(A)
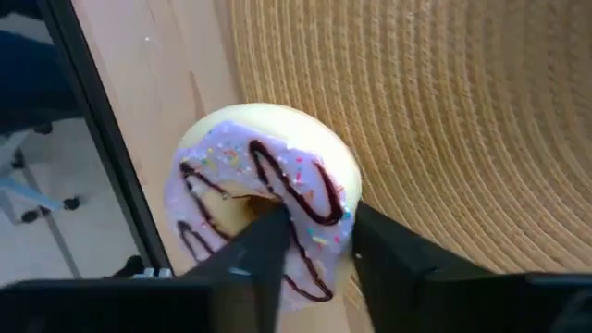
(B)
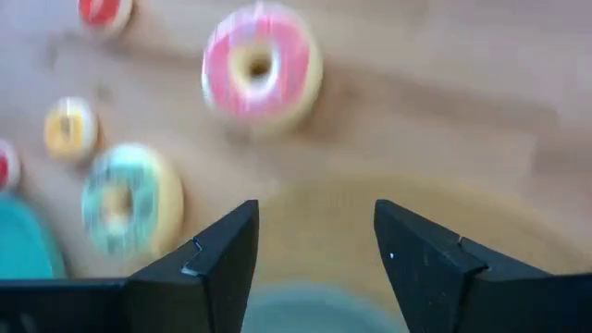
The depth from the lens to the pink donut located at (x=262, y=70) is 21.3 cm.
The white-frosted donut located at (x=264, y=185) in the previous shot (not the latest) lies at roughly 9.1 cm from the camera.
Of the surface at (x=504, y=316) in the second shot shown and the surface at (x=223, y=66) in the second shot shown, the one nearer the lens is the surface at (x=504, y=316) in the second shot shown.
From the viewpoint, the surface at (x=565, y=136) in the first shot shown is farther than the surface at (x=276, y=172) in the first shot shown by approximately 2.3 cm.
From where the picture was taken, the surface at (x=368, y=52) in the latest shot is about 20.1 cm away.
